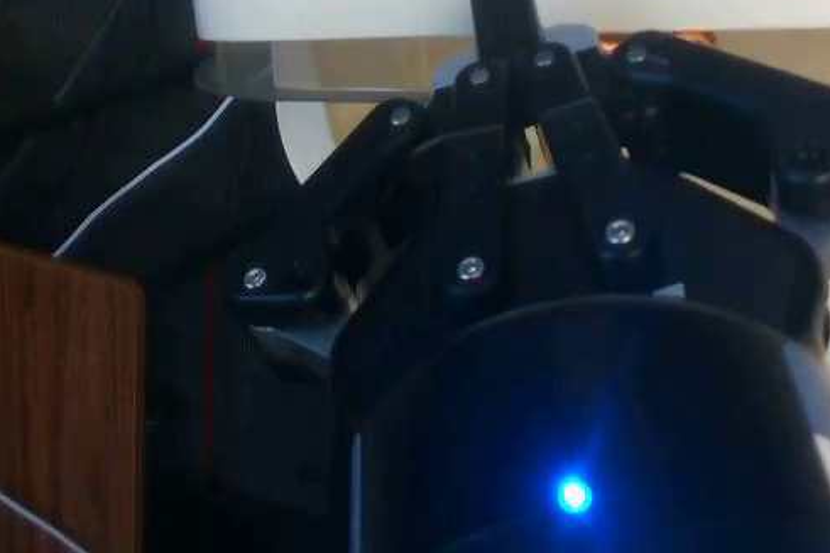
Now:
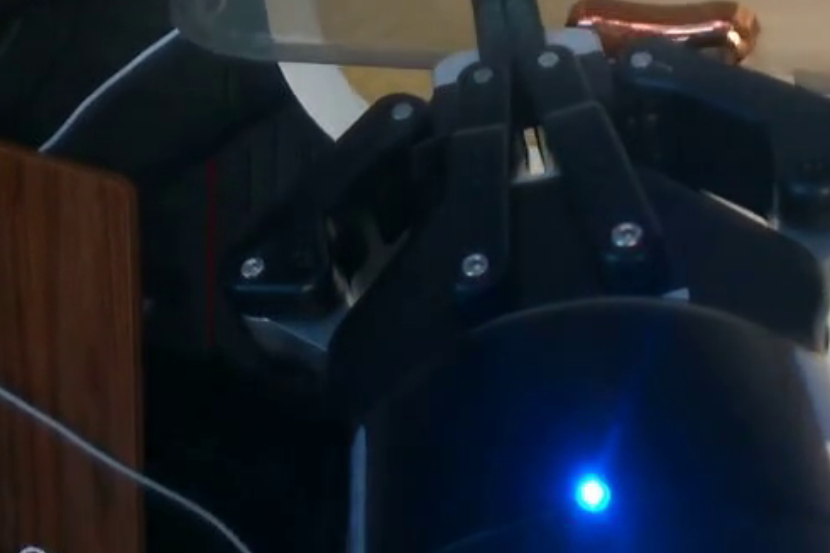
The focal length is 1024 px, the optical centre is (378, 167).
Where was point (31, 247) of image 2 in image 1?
[39, 351]
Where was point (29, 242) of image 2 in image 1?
[37, 346]
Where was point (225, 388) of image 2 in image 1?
[221, 509]
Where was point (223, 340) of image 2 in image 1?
[221, 460]
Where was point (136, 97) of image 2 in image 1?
[139, 212]
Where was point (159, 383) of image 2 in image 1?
[154, 504]
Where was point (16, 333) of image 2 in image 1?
[19, 439]
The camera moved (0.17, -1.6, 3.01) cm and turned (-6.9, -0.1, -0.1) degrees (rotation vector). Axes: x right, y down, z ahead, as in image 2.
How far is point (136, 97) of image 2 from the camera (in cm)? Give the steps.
Same point in image 1: (139, 212)
Lens distortion: small
Corrected for the turn = (139, 212) rotated by (6.9, 0.1, 0.1) degrees = (140, 88)
Shift in y = 88 − 97 = -9 px, too small to triangulate
Depth by eye ≈ 163.4 cm
